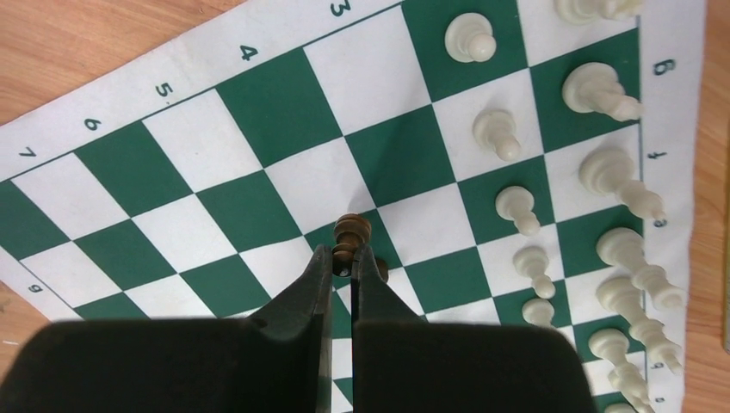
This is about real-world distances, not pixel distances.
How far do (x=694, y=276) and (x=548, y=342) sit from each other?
0.716ft

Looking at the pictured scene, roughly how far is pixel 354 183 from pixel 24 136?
0.140 metres

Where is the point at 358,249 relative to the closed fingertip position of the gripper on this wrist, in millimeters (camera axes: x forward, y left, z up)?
(-13, -5, 3)

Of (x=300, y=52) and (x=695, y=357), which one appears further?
(x=695, y=357)

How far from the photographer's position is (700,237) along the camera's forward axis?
0.571ft

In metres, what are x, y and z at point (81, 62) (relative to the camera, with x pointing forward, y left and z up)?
(0.140, 0.107, 0.054)

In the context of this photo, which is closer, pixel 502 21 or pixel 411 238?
pixel 502 21

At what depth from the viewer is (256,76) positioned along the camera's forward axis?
0.459ft

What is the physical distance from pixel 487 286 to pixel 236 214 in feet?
0.429

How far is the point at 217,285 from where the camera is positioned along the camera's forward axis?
0.644 feet

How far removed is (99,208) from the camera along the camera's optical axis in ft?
0.568

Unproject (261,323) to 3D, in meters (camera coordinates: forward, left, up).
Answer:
(0.072, 0.020, -0.023)

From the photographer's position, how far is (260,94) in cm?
14.3

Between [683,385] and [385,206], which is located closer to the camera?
[385,206]

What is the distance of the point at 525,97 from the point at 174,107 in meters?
0.137

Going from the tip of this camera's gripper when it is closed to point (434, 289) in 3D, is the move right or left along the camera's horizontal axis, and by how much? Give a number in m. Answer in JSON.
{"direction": "right", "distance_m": 0.044}

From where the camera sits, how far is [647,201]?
5.07 inches

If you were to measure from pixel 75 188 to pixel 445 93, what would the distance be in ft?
0.552

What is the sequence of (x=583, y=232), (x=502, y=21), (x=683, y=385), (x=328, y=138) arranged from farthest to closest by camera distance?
1. (x=683, y=385)
2. (x=583, y=232)
3. (x=328, y=138)
4. (x=502, y=21)

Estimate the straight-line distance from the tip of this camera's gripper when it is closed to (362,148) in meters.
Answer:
0.043

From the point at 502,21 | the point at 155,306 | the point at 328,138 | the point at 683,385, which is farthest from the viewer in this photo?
the point at 683,385

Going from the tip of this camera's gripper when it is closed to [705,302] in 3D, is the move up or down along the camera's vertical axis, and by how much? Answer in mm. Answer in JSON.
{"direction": "down", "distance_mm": 33}

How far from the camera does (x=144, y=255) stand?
0.188 m

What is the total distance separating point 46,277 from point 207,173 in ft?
0.396

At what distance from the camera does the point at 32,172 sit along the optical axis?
164mm

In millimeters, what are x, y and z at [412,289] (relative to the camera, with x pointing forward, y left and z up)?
(194, -27, -44)

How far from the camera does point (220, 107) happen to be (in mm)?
146
